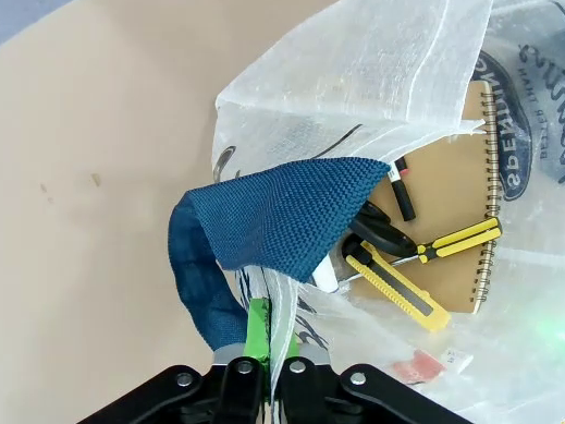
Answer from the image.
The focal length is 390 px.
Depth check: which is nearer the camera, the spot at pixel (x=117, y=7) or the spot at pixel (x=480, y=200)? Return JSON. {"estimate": "spot at pixel (x=480, y=200)"}
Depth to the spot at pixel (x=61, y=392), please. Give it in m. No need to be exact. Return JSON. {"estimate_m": 0.35}
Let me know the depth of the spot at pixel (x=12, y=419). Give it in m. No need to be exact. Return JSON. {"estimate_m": 0.33}
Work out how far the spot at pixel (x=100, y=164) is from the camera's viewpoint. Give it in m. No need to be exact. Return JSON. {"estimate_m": 0.36}
